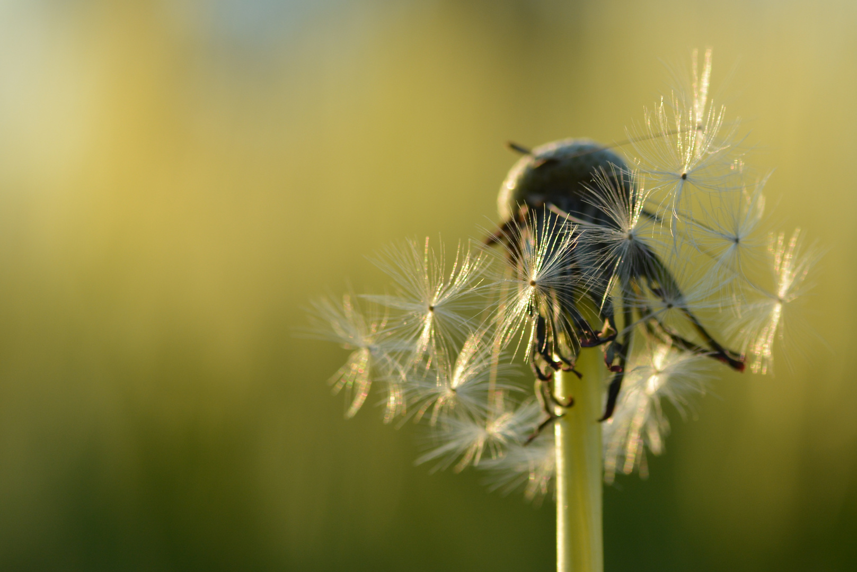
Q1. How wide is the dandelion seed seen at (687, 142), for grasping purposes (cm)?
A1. The physical width of the dandelion seed seen at (687, 142) comes out to 0.9 centimeters.

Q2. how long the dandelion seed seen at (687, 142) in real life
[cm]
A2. The object referred to as the dandelion seed seen at (687, 142) is roughly 1.5 centimeters long.

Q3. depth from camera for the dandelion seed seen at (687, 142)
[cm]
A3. From the lens, the dandelion seed seen at (687, 142) is about 6.9 centimeters away.

